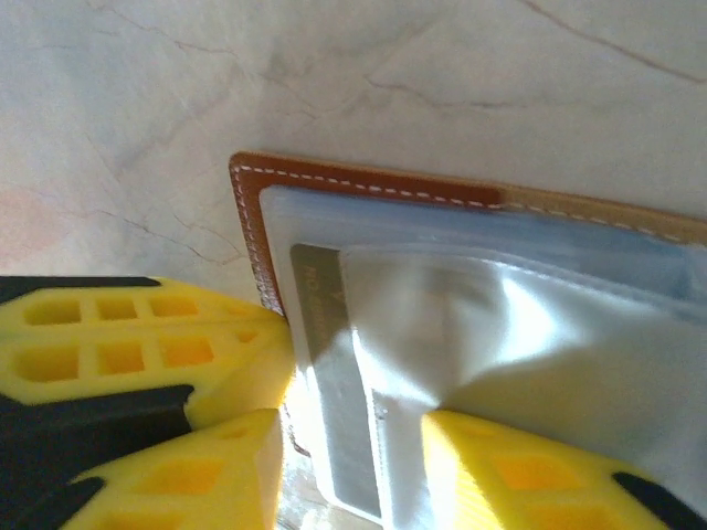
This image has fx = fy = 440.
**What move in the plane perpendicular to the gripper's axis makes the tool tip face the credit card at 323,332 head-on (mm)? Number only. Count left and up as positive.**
+7, +14

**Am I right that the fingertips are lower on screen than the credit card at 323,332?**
yes

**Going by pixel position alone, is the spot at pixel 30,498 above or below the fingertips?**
below

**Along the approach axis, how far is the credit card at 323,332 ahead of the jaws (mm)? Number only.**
16

